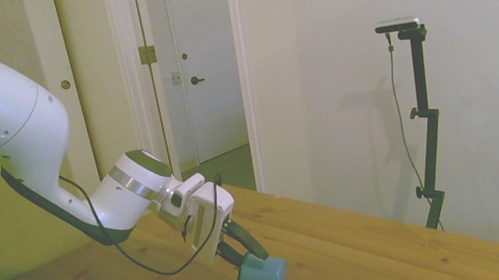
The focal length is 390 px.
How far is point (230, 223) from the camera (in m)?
0.729
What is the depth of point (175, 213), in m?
0.748
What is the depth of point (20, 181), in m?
0.547
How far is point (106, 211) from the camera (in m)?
0.677
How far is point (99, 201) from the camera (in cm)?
68.4
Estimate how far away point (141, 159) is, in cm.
70.3
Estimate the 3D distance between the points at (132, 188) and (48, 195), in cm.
13.9
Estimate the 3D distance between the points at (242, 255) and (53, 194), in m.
0.361
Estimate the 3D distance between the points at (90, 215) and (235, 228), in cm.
24.8
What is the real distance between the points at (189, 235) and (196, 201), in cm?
11.4
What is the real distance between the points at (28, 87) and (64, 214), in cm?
21.7
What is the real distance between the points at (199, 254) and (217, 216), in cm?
14.8
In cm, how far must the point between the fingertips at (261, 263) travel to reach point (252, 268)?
3.1
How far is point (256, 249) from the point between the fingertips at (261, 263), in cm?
4.2
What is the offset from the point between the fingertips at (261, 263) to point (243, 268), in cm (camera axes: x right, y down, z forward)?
-3.7, 1.7, 2.2
